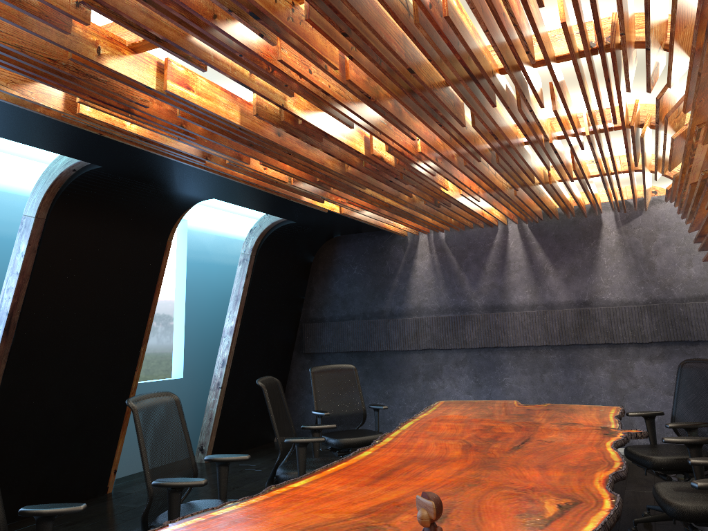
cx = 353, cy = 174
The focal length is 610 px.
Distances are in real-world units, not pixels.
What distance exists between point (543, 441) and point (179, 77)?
10.5 feet

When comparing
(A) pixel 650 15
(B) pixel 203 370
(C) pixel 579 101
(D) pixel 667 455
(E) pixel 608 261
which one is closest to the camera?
(A) pixel 650 15

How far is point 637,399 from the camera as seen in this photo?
7.37 m

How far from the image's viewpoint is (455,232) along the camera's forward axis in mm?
8806

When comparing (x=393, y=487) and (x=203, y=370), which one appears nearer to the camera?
(x=393, y=487)

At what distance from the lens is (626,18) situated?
298 cm

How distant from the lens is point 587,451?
137 inches

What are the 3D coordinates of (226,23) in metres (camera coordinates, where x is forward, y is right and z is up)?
(2.87, -0.60, 0.72)

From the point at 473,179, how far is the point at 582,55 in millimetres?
2257

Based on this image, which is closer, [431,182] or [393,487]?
[393,487]

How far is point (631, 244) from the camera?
25.5ft

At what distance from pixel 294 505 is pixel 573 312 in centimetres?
613

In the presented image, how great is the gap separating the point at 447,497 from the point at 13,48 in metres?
2.87

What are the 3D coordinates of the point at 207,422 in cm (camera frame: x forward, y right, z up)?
(800, -193, -327)

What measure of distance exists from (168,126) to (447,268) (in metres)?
5.61

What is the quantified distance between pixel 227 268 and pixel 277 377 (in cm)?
187

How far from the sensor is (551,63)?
11.0 feet

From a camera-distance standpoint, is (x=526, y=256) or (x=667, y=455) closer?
(x=667, y=455)

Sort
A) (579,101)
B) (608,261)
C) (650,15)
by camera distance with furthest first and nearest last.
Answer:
(608,261), (579,101), (650,15)

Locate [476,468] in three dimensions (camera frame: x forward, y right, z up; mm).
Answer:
(3153, 638, -1528)

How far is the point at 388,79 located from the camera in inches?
142

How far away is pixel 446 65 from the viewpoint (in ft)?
11.4

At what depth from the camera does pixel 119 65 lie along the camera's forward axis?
324 centimetres
